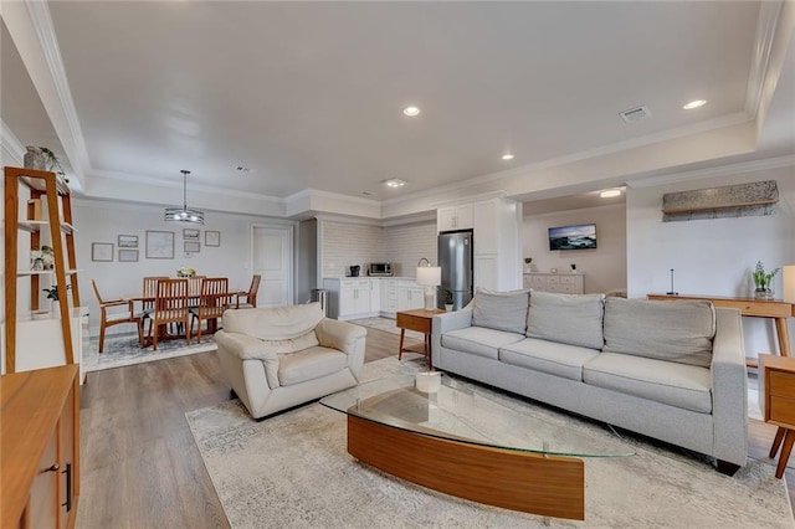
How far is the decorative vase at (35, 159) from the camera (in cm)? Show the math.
Opposite edges: (35, 146), (35, 169)
True size ≈ 19.0 cm
Apparent size = 169 - 146 = 23 px
Focal length ≈ 320 px
Distance from the camera = focal length * true size / apparent size = 320 * 19.0 / 23 = 264.3 cm
